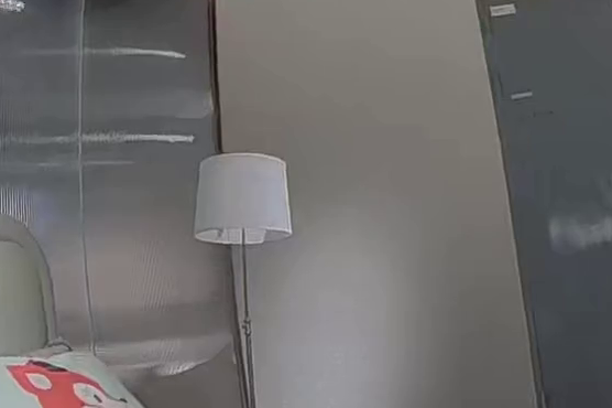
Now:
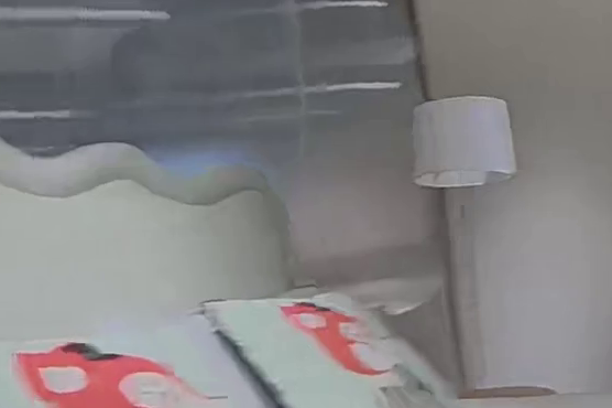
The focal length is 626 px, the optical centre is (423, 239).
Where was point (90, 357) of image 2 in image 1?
out of view
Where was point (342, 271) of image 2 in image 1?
[114, 328]
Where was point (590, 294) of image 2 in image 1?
[377, 355]
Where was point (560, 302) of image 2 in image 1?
[348, 362]
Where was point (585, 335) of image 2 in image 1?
[372, 396]
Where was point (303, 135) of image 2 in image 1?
[77, 185]
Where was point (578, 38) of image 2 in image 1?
[374, 97]
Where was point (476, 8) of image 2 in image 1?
[276, 63]
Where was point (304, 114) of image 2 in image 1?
[80, 163]
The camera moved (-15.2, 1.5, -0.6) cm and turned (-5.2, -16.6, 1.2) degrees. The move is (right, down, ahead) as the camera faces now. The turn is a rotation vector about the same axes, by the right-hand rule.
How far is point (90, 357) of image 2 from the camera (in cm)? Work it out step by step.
Match in image 1: out of view, so can't triangulate
Estimated depth: about 64.7 cm
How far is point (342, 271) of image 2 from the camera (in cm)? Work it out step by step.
Match in image 1: (114, 328)
Lens distortion: too large to triangulate
Estimated depth: about 206.5 cm
